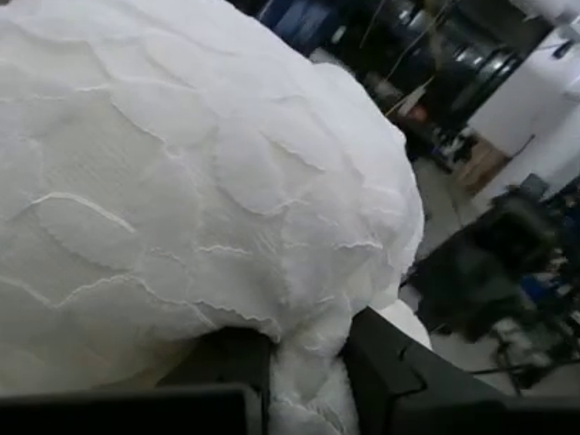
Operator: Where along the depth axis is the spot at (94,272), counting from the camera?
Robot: 75 mm
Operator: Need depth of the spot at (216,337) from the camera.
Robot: 76 mm
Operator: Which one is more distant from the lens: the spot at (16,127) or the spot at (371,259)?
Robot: The spot at (371,259)
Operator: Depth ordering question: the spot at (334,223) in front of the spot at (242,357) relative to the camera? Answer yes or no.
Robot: No
